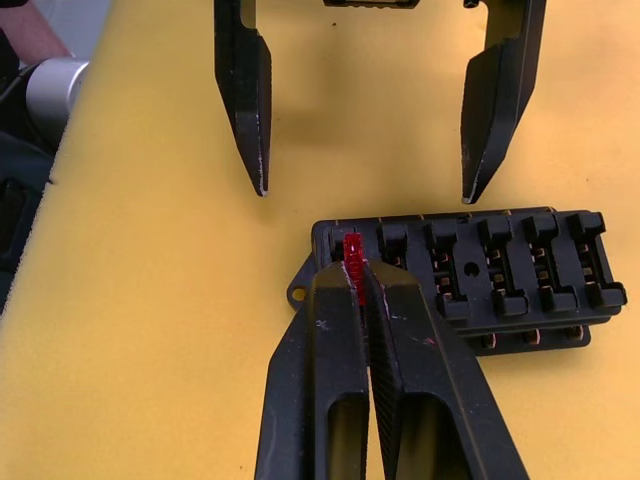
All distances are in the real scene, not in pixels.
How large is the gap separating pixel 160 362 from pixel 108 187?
6.9 centimetres

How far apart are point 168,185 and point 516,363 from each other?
141 millimetres

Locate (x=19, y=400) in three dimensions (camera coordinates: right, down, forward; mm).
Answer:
(-99, 52, 129)

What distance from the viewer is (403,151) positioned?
0.158 meters

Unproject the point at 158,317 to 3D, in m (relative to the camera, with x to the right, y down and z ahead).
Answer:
(-0.056, 0.026, 0.137)

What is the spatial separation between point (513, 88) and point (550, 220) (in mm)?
42

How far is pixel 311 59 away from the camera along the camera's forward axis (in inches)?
6.66

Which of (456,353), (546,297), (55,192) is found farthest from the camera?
(55,192)

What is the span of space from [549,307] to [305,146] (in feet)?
0.332

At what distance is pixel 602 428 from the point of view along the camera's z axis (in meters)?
0.131

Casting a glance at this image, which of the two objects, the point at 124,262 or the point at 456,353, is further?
the point at 124,262

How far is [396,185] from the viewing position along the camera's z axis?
0.506 feet

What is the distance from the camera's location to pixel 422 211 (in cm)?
15.2

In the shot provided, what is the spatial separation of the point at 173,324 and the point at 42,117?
0.248 meters

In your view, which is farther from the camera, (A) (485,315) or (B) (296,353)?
(A) (485,315)

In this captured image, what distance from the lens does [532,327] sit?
4.73 inches

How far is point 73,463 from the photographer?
124 millimetres

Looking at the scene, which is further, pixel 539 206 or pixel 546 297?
pixel 539 206

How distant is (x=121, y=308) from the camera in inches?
5.42

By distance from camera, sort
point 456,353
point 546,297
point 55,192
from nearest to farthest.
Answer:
point 456,353 < point 546,297 < point 55,192

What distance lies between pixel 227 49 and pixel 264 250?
67mm

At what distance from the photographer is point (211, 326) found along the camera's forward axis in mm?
136

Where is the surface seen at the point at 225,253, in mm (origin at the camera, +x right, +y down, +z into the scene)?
(-34, 5, 143)
